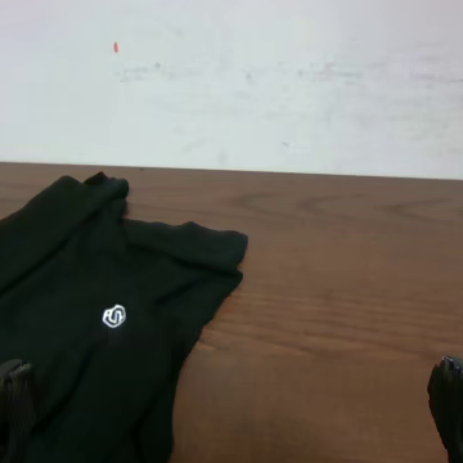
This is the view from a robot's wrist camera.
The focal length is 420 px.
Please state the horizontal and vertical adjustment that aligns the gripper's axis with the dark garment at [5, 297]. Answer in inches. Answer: 7.9 inches to the left / 5.4 inches down
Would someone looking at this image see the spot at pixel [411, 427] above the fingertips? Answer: no
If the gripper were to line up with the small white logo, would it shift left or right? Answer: left
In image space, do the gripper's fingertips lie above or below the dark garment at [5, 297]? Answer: below
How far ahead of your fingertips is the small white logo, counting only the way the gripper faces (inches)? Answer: roughly 6.8 inches
